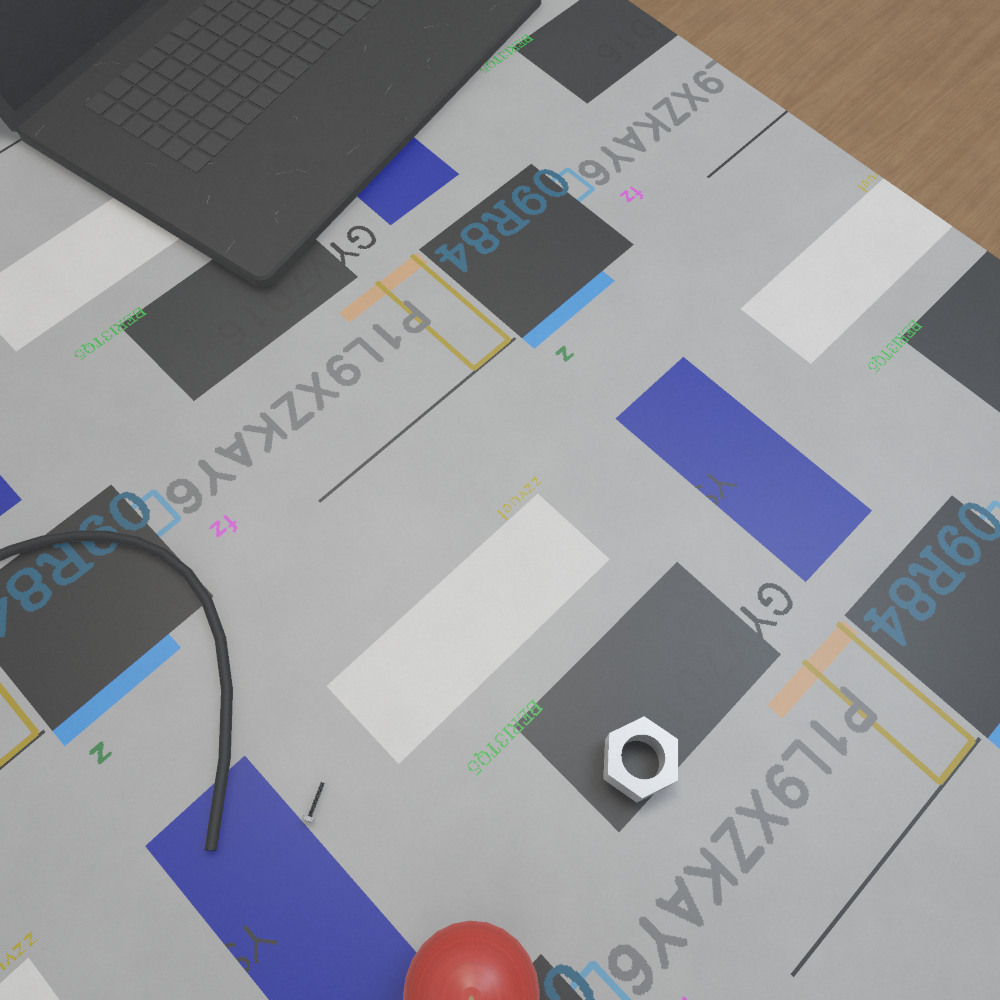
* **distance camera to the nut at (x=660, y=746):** 54.6 cm
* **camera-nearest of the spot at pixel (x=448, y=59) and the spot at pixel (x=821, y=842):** the spot at pixel (x=821, y=842)
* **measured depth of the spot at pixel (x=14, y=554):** 59.7 cm
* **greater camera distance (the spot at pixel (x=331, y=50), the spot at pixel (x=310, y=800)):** the spot at pixel (x=331, y=50)
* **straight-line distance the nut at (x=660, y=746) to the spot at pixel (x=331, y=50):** 57.8 cm
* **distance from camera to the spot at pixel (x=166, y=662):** 57.6 cm
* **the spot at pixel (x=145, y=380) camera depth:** 65.3 cm
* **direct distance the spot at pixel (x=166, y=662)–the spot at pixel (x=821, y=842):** 38.9 cm
